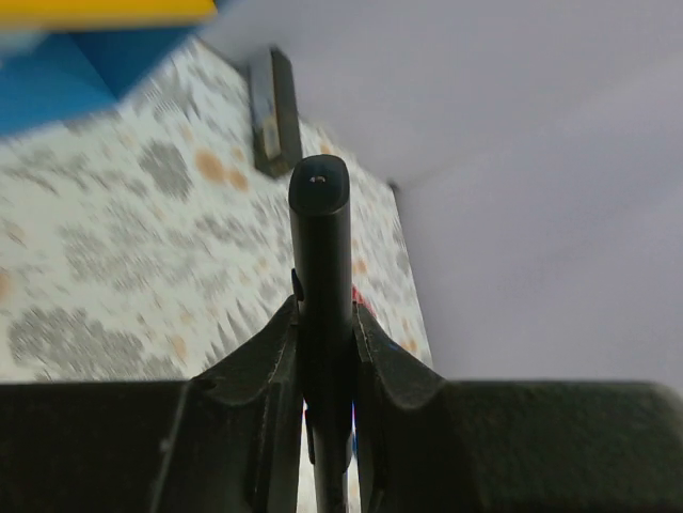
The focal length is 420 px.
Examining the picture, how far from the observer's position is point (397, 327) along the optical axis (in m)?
0.699

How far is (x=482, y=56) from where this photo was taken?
0.653 m

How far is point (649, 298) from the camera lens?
650 mm

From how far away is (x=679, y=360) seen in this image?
0.610m

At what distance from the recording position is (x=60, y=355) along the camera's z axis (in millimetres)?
269

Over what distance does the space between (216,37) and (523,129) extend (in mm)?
611

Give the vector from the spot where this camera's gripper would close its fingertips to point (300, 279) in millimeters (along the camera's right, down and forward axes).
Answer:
(-6, -14, -52)

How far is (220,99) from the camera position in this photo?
51.0cm

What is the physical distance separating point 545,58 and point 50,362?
776mm

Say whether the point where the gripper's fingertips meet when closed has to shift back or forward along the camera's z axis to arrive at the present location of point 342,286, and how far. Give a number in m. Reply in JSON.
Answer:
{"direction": "back", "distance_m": 0.051}

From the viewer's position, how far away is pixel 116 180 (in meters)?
0.350

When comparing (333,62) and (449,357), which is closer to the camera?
(333,62)

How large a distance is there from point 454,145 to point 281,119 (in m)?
0.465

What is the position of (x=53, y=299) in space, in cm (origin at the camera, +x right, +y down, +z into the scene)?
(-18.7, 2.6, 27.7)

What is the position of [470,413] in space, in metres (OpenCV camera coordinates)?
(0.011, 0.012, 0.033)

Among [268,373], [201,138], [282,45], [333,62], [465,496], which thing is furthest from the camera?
[333,62]

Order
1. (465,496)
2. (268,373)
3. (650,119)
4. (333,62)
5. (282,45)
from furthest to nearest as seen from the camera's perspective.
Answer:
(650,119)
(333,62)
(282,45)
(268,373)
(465,496)

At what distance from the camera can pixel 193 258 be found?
0.390 m

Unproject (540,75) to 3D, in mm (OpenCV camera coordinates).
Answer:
(355, -316, 709)

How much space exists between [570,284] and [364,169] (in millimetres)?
426

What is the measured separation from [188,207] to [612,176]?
28.00 inches

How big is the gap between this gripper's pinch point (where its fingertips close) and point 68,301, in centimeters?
22.5

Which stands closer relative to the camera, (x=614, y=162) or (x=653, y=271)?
(x=653, y=271)

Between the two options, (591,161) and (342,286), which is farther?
(591,161)

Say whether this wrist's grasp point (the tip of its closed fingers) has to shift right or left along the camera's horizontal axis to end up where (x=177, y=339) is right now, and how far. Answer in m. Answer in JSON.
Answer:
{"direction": "left", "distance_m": 0.127}

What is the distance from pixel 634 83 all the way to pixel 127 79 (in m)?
0.830

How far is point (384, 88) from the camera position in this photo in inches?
26.96
